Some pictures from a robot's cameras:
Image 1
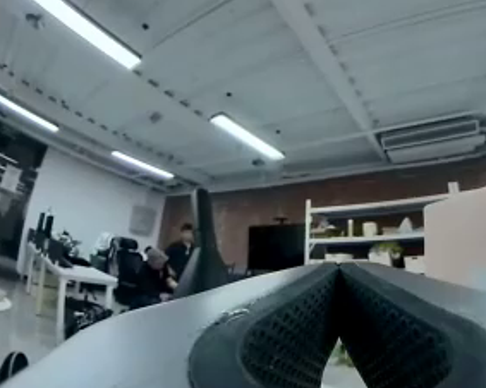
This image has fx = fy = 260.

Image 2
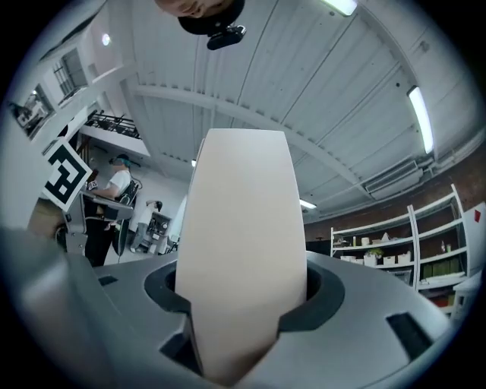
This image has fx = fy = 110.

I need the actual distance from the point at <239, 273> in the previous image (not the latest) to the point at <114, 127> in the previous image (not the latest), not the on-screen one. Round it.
327 centimeters.
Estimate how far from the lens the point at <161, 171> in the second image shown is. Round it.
369 centimeters.
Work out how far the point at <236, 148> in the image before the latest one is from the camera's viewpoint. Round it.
446 centimeters.
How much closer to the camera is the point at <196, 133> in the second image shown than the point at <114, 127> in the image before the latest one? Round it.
234 centimeters.
